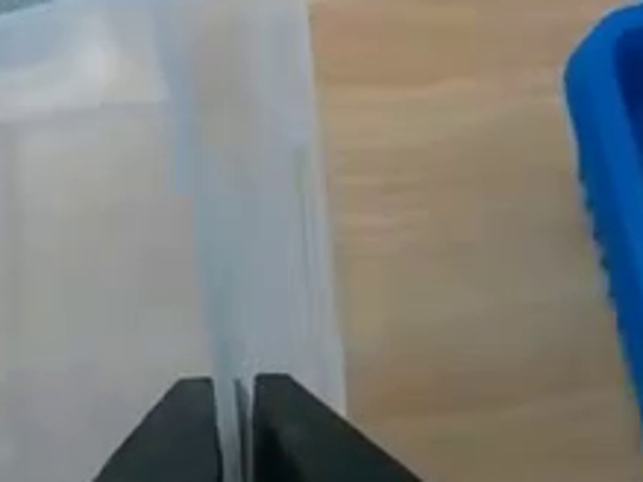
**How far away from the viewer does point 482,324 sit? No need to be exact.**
approximately 24 centimeters

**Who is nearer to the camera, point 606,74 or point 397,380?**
point 606,74

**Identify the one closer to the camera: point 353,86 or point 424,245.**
point 424,245

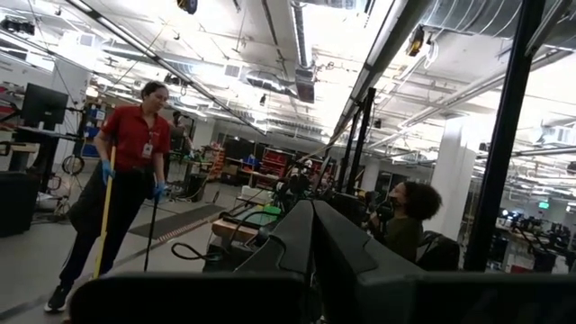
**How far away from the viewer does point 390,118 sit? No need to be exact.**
approximately 570 centimeters

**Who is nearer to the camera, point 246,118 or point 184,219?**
point 184,219

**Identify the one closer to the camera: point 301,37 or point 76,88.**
point 301,37

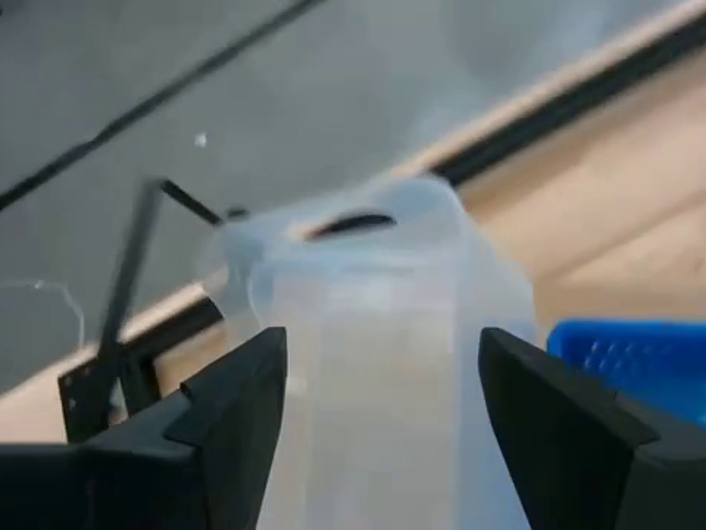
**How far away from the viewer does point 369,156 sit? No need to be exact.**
approximately 145 centimeters

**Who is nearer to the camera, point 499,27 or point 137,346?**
point 137,346

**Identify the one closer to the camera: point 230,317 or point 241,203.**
point 230,317

